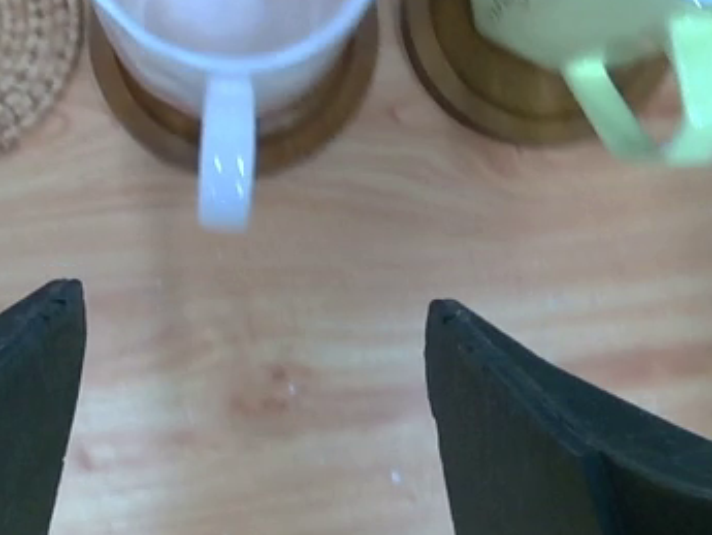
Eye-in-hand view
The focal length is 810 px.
From the camera, how far is the surface at x=285, y=259? roughly 12.1 inches
Give me the depth of the surface at x=289, y=281. roughly 12.1 inches
Using depth, how far is the surface at x=34, y=348 from the surface at x=289, y=281? roughly 7.6 inches
distance camera the surface at x=174, y=391 roughly 11.7 inches
How far is the surface at x=498, y=337 from where the picture was taken? roughly 4.8 inches
How far off is the surface at x=382, y=141 from whoever took this picture? roughly 12.4 inches
Kindly provide the distance between the surface at x=498, y=337 and the surface at x=285, y=259. roughly 7.5 inches
How much farther from the viewer is the surface at x=153, y=25 than the surface at x=34, y=348? roughly 6.9 inches
